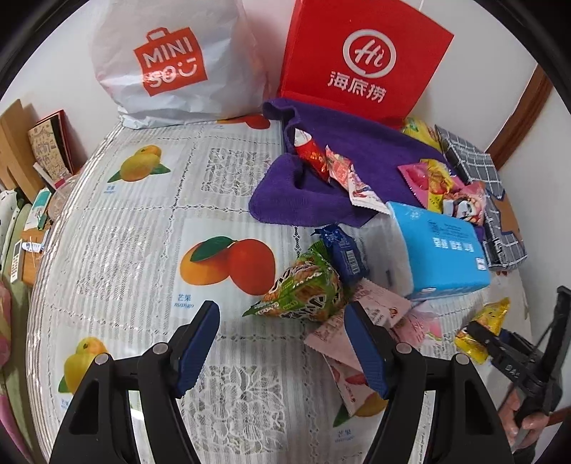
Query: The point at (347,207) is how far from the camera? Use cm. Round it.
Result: ~20 cm
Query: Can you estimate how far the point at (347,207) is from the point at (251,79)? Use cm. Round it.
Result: ~23 cm
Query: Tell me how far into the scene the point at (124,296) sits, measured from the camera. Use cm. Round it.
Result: ~15 cm
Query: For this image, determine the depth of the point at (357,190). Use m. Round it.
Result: ~0.18 m
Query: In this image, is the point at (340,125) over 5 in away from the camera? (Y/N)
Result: Y
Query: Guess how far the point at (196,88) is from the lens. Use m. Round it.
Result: ~0.22 m
